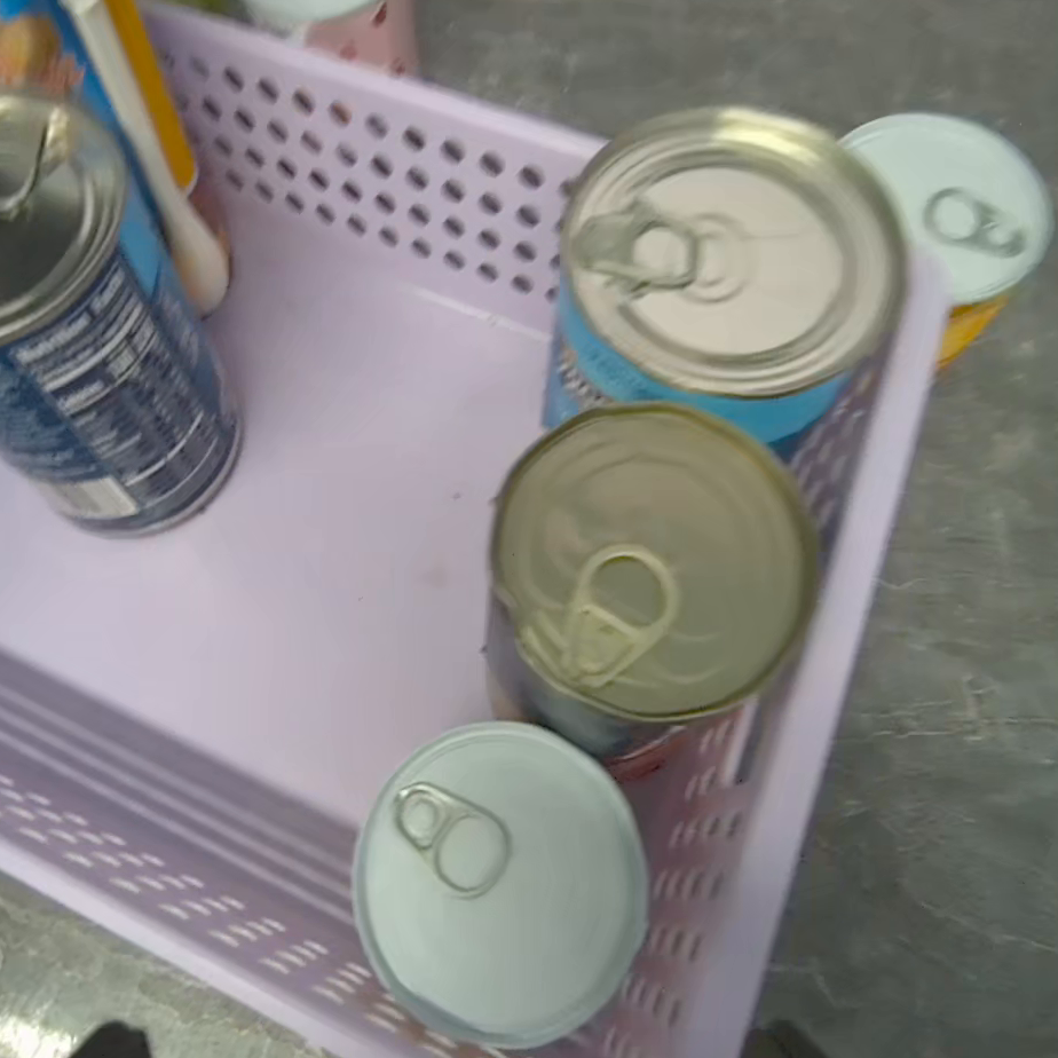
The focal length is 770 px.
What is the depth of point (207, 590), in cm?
29.3
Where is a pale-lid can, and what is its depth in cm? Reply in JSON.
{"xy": [504, 882], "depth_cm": 19.7}
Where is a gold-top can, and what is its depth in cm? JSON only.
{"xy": [654, 573], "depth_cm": 17.5}
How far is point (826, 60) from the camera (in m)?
0.366
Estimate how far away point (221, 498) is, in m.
0.304
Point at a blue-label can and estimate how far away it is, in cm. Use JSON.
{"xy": [729, 250], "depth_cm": 19.6}
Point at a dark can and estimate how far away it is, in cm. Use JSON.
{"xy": [45, 321], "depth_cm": 20.2}
